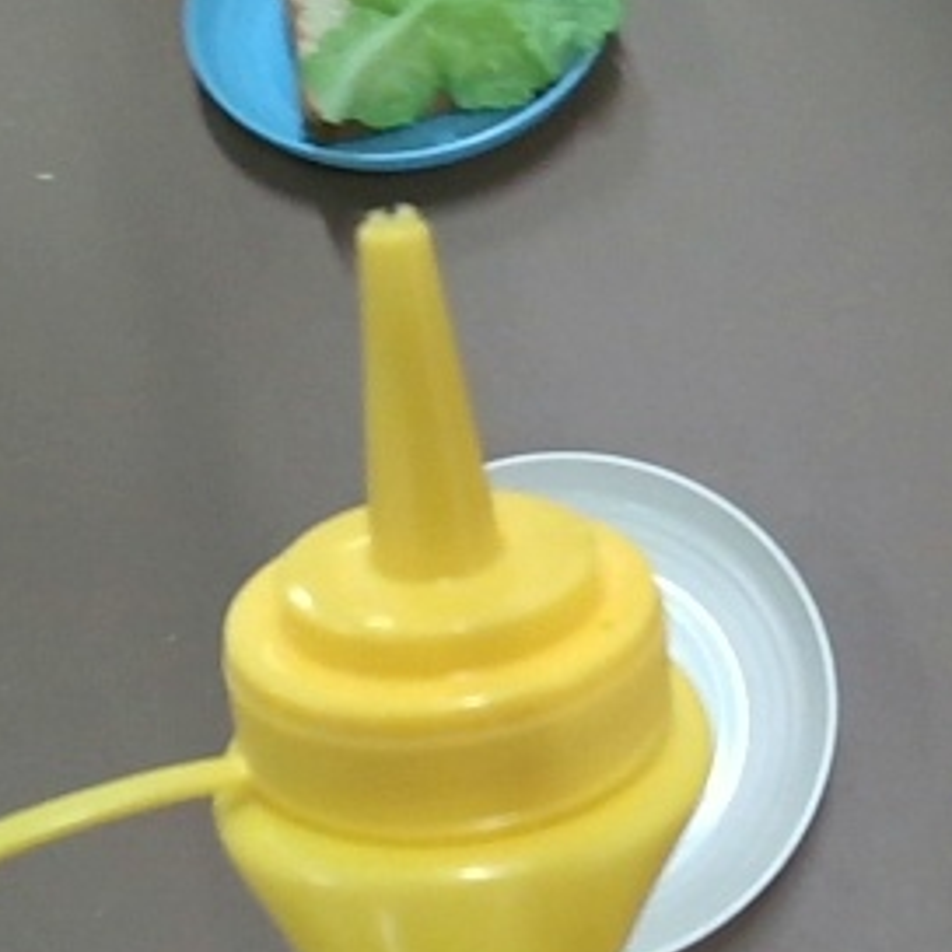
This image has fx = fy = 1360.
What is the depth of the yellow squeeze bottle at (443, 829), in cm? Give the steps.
True span ≈ 3.5 cm
Opposite edges: (237, 767), (646, 891)
Span in pixels = sqrt((646 - 237)^2 + (891 - 767)^2) = 427 px
Depth = focal length * true span / span in pixels = 1360 * 3.5 / 427 = 11.1 cm
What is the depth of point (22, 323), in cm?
58.9
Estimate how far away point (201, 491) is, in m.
0.55
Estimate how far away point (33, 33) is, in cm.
65.7
